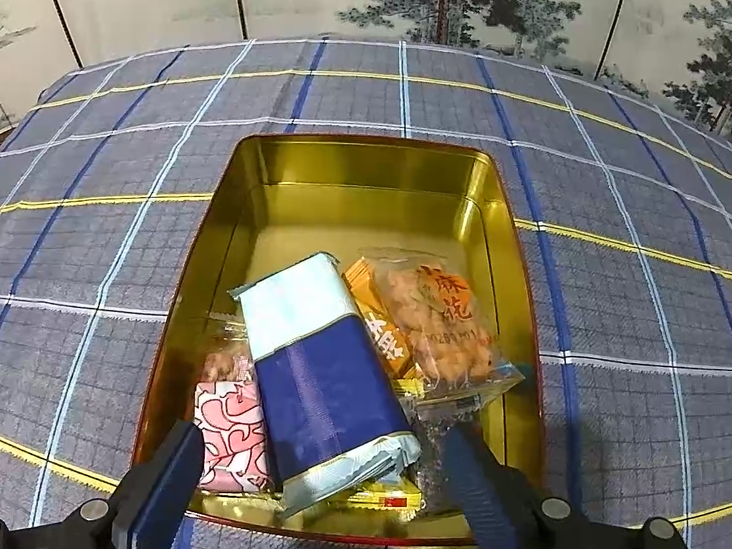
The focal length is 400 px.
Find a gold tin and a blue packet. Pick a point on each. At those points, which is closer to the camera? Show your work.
Gold tin: at (221, 243), depth ≈ 24.3 cm
Blue packet: at (325, 387), depth ≈ 16.5 cm
Depths: 16.5 < 24.3
Closer to the camera: blue packet
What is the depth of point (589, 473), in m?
0.181
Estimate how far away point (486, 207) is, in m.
0.257
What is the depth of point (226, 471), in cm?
15.5
